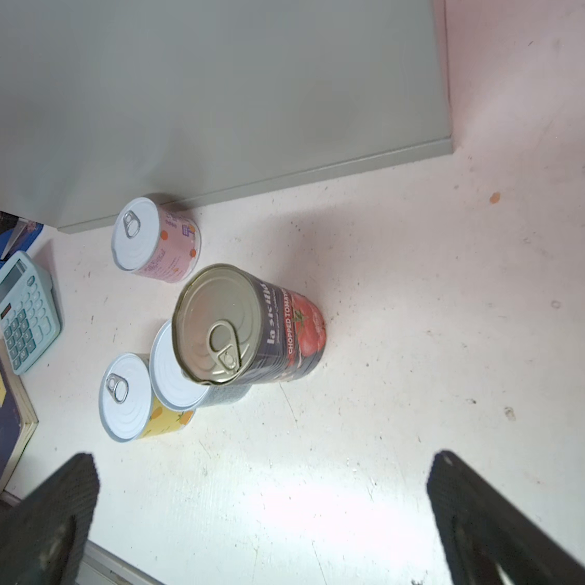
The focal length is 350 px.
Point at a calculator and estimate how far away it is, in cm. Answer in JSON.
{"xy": [17, 296], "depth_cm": 54.4}
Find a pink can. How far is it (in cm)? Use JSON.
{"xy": [155, 237], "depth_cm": 34.4}
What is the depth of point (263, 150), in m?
0.286
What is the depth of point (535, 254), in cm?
23.0
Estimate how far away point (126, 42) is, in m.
0.189
